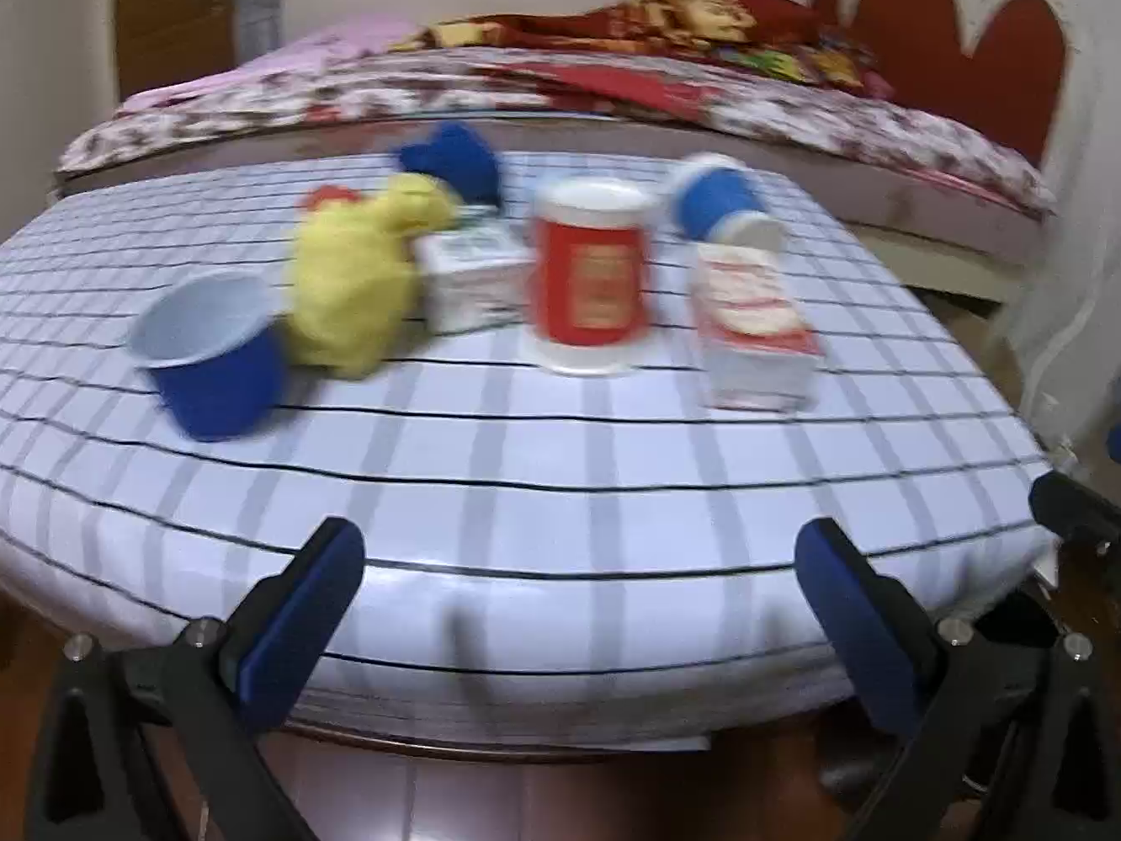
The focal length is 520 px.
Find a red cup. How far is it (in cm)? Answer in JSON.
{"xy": [592, 225], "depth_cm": 20.8}
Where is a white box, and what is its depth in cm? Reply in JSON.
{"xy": [475, 270], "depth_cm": 24.9}
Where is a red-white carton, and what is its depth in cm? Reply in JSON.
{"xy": [760, 354], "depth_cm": 21.1}
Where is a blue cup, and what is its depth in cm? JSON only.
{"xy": [218, 369], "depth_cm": 17.0}
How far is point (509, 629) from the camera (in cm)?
15.1
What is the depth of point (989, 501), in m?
0.181
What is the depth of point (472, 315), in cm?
26.2
